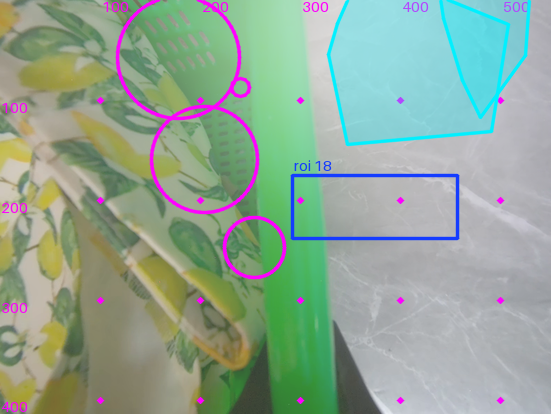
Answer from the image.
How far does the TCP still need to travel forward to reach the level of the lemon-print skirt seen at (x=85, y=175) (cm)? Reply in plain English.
Still 0.6 centimeters.
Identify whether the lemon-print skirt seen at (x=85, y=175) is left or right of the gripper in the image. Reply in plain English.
Left, I think.
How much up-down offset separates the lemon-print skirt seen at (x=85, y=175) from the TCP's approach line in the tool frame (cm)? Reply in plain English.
Move 6.2 centimeters up.
